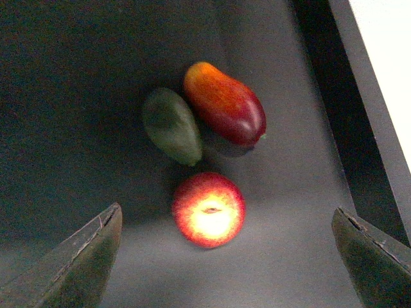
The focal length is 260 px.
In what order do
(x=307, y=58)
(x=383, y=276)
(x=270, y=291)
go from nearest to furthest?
(x=383, y=276), (x=270, y=291), (x=307, y=58)

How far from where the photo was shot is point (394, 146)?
0.259m

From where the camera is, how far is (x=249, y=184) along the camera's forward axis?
318mm

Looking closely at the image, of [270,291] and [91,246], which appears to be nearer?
[91,246]

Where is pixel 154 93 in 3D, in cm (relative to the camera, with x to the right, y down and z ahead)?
(-6.2, -7.7, 30.7)

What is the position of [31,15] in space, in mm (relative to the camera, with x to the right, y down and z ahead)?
(-251, -204, 364)

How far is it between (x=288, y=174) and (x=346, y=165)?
76 millimetres

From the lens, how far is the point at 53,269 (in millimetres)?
65

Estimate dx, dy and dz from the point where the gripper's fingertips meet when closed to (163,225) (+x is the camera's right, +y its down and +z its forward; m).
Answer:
(-0.058, 0.057, 0.200)

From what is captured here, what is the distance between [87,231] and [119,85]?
29.9cm

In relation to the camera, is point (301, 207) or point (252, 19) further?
point (252, 19)

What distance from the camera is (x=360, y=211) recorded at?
0.314 meters

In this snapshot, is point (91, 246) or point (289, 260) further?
point (289, 260)

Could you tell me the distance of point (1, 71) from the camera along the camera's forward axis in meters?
0.340

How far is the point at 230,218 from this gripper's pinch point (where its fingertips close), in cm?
15.1

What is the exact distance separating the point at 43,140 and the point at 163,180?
6.39 inches

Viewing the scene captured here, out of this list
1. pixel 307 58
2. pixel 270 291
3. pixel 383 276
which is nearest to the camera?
pixel 383 276

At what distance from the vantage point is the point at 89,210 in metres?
0.302

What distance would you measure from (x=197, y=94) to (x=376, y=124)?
0.202 m

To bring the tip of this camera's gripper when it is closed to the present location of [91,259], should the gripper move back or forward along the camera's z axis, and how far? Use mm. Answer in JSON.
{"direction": "back", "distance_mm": 24}

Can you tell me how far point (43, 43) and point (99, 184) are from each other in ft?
0.719

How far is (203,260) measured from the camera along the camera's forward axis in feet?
0.967

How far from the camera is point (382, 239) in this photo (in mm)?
77

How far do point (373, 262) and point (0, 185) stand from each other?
14.72 inches

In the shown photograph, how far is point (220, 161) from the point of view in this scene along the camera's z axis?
32.1 centimetres

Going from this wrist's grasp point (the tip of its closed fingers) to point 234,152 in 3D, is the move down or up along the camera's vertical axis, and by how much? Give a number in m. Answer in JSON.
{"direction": "up", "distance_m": 0.029}

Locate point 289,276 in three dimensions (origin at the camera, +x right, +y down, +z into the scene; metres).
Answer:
(0.098, 0.140, 0.296)
